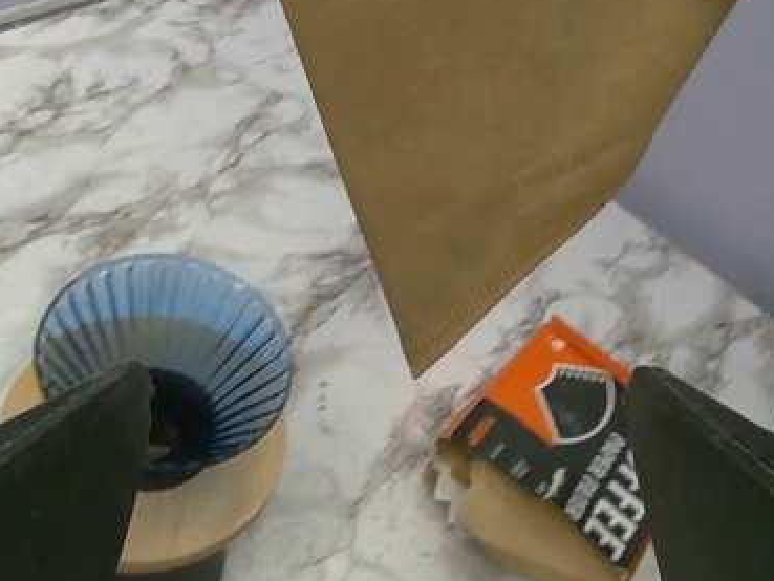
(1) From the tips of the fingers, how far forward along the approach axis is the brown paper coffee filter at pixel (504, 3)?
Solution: roughly 4.3 cm
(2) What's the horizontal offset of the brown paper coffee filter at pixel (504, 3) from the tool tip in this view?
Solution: right: 2.0 cm
